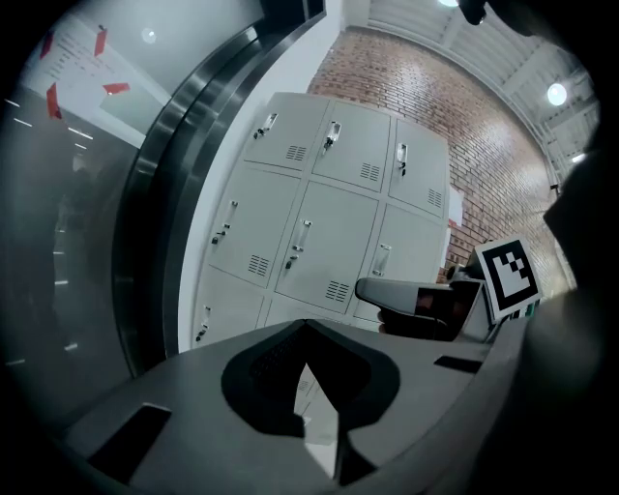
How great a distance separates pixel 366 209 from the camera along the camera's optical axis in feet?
1.574

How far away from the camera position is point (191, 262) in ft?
1.559

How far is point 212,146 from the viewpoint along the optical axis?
393 mm

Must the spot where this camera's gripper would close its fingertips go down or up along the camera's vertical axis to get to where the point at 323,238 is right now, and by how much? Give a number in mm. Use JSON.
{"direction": "up", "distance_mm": 75}

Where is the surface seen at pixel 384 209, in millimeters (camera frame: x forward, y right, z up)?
(475, 272, 126)

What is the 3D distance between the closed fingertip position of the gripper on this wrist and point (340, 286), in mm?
391

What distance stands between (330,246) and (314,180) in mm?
242

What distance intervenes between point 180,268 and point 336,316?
575mm

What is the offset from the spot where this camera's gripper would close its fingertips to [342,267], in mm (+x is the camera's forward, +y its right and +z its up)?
(369, 110, -22)

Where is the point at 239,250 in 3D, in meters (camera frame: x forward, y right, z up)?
(0.506, -0.251, -0.022)

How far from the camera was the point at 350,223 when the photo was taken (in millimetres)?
482

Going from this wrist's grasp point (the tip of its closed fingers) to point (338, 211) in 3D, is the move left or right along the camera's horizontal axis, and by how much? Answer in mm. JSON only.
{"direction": "right", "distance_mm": 99}

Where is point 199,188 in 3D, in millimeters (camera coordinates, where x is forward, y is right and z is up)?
(413, -368, 194)

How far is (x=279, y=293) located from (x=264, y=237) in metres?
0.204

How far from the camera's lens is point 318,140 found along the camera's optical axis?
0.502 meters

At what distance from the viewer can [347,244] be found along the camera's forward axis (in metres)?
0.480

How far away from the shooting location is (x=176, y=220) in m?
0.362

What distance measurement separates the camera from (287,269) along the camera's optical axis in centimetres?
49.1

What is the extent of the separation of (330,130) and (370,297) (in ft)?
2.096

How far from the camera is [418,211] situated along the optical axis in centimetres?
46.5

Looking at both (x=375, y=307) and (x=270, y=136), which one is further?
(x=270, y=136)

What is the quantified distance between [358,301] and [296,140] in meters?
0.651

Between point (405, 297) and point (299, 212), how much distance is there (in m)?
0.431

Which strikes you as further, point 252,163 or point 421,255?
point 252,163
